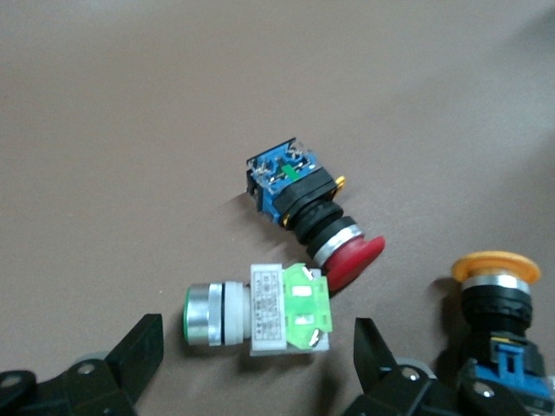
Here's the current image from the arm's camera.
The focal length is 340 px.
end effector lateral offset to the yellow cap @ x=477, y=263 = Right 0.108 m.
